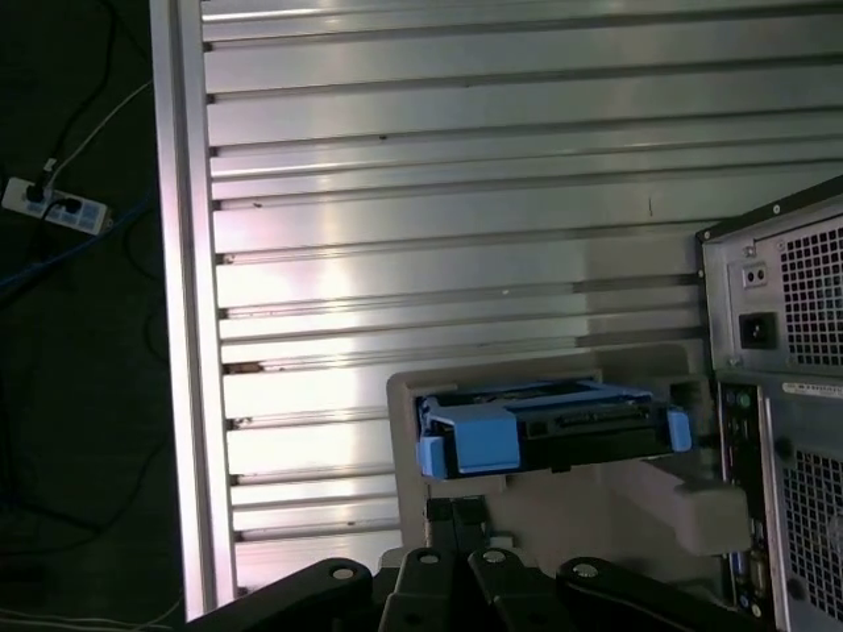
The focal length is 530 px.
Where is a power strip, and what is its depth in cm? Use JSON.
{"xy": [92, 220], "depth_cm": 119.2}
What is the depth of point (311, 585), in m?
0.101
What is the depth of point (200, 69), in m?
0.385
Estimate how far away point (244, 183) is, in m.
0.384
